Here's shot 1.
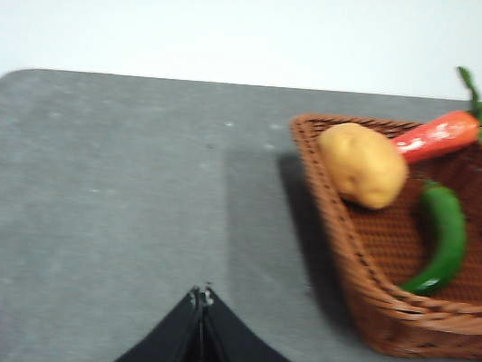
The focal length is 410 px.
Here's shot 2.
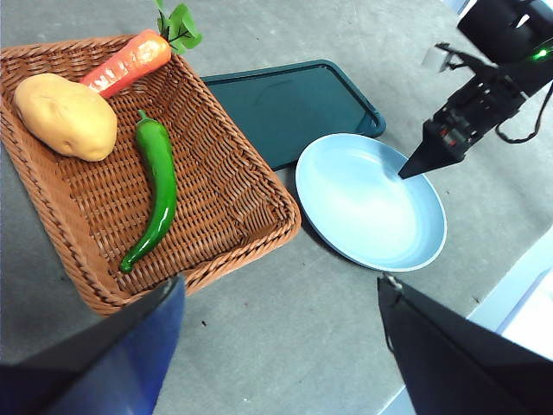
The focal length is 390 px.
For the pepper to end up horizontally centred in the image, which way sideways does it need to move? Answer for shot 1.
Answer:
left
